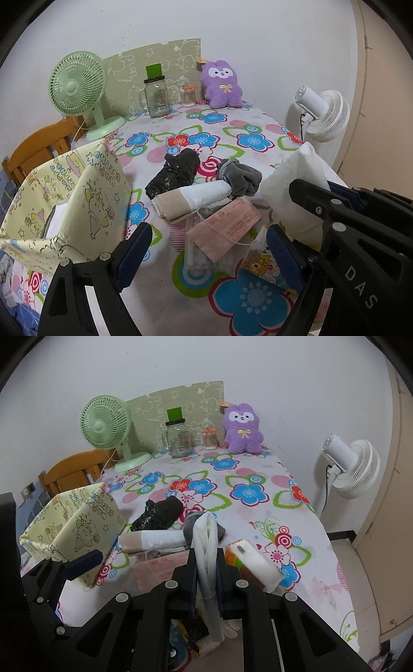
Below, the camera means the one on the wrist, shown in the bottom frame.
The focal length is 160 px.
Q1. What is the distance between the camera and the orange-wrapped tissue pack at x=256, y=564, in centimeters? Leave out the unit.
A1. 12.0

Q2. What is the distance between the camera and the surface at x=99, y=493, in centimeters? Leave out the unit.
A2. 21.9

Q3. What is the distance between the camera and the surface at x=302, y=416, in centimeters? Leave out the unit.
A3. 50.0

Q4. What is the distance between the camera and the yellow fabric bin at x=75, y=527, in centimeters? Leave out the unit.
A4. 16.4

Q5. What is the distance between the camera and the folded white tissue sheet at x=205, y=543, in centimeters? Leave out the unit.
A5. 10.3

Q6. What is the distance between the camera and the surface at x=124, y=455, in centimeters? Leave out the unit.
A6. 57.8

